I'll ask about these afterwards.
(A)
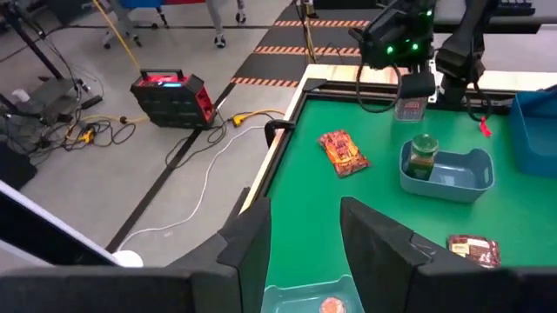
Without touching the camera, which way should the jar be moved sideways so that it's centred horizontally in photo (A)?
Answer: left
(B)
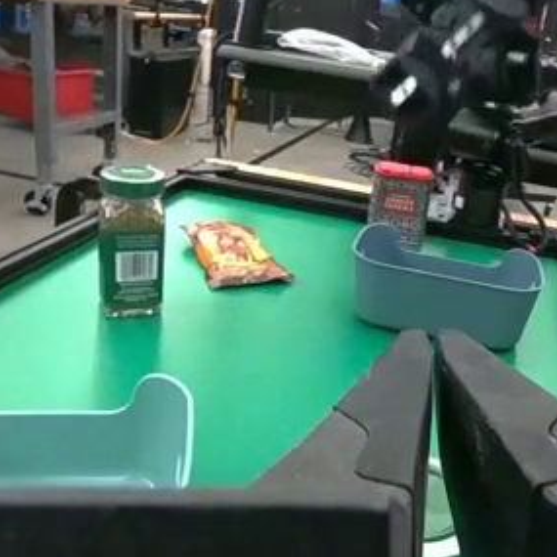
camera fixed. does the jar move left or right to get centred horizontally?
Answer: right
